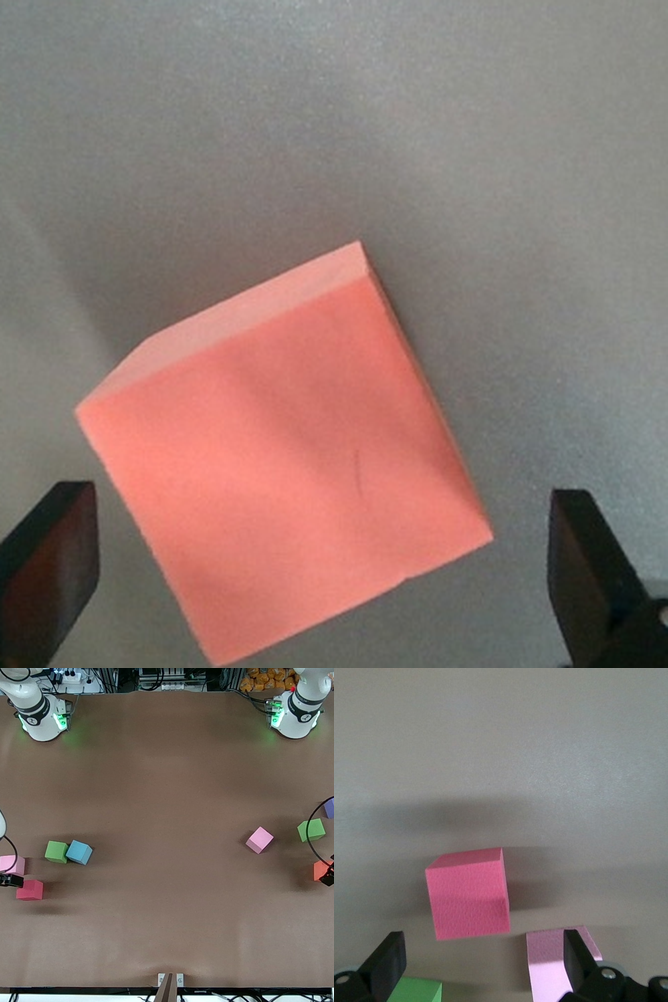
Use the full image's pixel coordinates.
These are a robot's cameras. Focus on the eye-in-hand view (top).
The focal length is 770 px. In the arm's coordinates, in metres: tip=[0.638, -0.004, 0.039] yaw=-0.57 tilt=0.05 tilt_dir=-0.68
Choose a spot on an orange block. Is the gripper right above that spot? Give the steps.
Orange block: pixel (288, 447)
Going straight down, the gripper lands at: (325, 526)
Offset right in the picture ≈ -0.005 m
Offset up in the picture ≈ 0.025 m
Picture right, in the arm's axes = (cos(yaw), sin(yaw)) = (cos(-0.57), sin(-0.57)) = (0.842, -0.540)
Picture up, in the arm's axes = (-sin(yaw), cos(yaw)) = (0.540, 0.842)
Move = offset right × picture right + offset up × picture up = -0.005 × (0.842, -0.540) + 0.025 × (0.540, 0.842) = (0.009, 0.024) m
Goal = tip + move = (0.638, -0.004) + (0.009, 0.024) = (0.647, 0.020) m
Length of the move = √(0.009² + 0.024²) = 0.026 m
Lined up (within 0.02 m)? 0.026 ≥ 0.02, so no
